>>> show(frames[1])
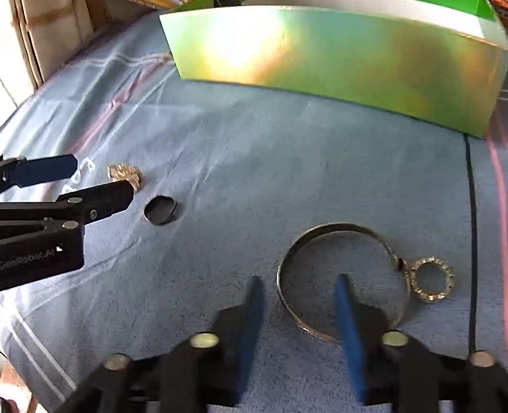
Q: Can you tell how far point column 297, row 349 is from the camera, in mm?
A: Approx. 115mm.
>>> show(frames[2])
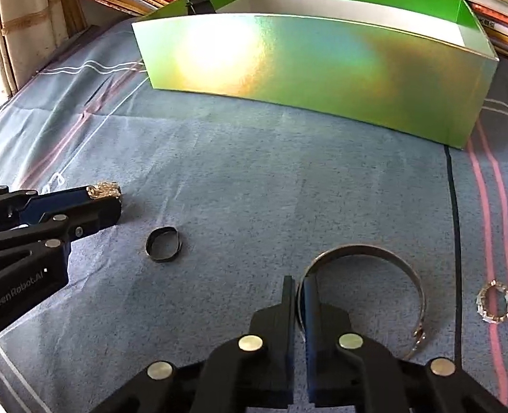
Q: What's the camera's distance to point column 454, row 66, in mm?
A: Approx. 123mm.
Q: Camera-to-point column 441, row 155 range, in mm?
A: Approx. 163mm.
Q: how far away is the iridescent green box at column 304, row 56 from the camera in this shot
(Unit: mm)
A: Approx. 169mm.
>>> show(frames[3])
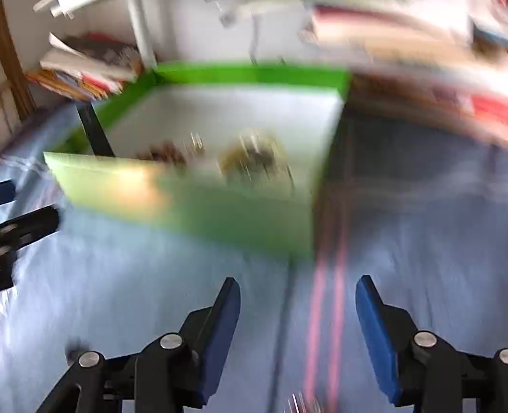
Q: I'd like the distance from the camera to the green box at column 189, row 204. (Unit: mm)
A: Approx. 205mm.
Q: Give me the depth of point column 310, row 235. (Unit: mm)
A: Approx. 184mm.
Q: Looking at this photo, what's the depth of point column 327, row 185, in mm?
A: Approx. 261mm.
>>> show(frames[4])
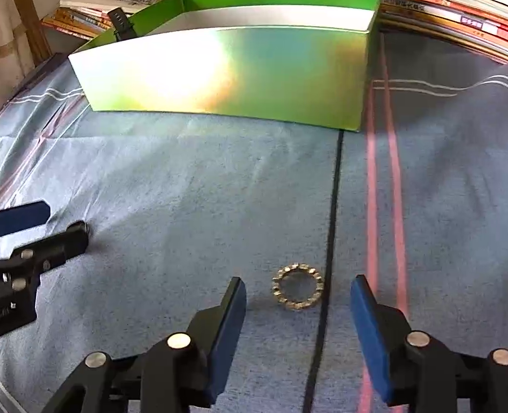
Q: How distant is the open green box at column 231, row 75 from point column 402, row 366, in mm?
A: Approx. 189mm.
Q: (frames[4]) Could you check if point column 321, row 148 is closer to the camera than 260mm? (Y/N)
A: Y.
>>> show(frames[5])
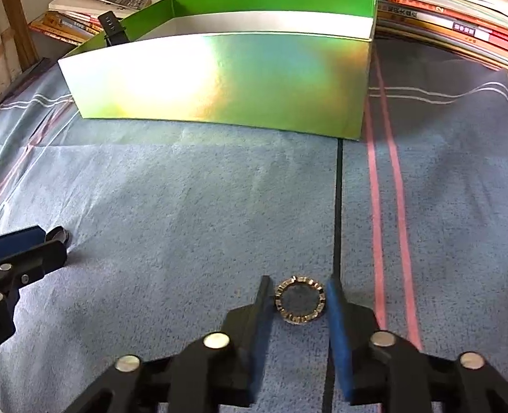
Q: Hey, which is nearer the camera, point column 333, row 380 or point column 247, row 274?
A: Point column 333, row 380.
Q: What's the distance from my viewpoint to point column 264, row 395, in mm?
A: Approx. 100mm.
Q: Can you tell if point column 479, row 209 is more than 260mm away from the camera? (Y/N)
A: N.
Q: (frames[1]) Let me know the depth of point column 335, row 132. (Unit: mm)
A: Approx. 186mm.
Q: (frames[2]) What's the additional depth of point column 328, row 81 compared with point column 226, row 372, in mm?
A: Approx. 111mm.
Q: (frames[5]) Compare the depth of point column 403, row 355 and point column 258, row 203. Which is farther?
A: Point column 258, row 203.
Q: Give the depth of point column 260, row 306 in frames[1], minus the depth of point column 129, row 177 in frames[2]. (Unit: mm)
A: -81mm.
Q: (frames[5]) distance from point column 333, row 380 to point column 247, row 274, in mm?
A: Approx. 62mm.
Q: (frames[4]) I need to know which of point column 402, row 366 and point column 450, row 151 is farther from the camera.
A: Point column 450, row 151.
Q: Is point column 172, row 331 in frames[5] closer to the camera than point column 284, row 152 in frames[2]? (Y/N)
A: Y.
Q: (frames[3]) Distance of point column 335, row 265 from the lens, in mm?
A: Approx. 204mm.
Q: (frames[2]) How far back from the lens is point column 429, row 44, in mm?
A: Approx. 122mm.
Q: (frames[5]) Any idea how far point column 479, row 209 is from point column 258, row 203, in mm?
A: Approx. 132mm.
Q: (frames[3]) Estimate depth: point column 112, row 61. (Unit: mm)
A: Approx. 495mm.
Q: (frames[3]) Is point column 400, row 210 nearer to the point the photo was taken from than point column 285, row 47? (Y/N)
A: Y.
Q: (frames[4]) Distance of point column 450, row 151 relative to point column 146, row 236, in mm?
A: Approx. 195mm.
